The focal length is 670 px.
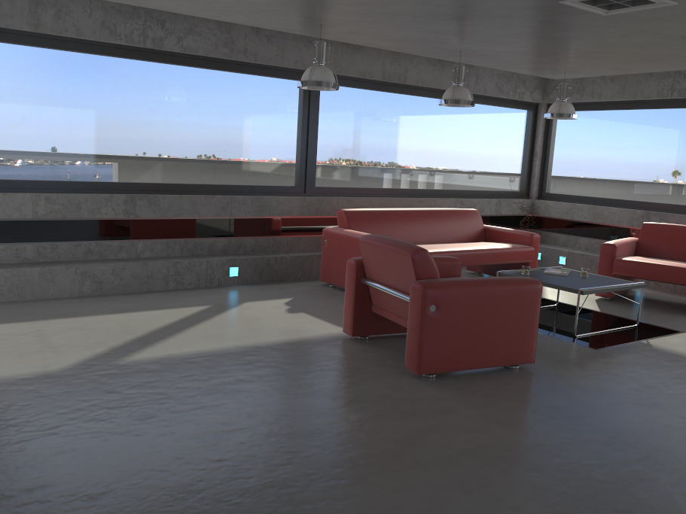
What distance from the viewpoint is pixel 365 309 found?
5394 mm

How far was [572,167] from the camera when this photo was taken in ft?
33.7

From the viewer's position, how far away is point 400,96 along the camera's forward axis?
29.4 feet

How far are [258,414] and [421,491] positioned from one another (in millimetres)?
1143

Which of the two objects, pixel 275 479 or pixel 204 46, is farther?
pixel 204 46

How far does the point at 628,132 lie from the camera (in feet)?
31.3

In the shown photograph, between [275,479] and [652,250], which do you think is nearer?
[275,479]

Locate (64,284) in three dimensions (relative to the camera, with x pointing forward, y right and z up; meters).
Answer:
(6.30, -2.66, -0.26)

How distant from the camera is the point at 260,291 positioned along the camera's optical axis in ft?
23.3

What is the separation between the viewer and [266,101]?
25.6 feet

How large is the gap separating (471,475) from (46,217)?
4.95 m

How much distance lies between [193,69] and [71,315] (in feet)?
10.0

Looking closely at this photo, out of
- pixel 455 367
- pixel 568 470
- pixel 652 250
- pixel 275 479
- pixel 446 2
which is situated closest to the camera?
pixel 275 479

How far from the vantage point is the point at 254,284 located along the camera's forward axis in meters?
7.51

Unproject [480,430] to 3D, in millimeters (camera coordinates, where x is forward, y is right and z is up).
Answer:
(3754, 771, -970)

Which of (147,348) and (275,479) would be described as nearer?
(275,479)

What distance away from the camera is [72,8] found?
6270mm

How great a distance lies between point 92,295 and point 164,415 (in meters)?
3.20

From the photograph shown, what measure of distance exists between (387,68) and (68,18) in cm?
392

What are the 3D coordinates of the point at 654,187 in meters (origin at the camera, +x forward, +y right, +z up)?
(9.26, 4.27, 0.96)

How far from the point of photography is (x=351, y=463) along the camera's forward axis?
3.23 m

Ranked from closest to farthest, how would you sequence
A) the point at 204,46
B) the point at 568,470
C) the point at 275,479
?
the point at 275,479 → the point at 568,470 → the point at 204,46

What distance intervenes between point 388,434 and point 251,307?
3.01m
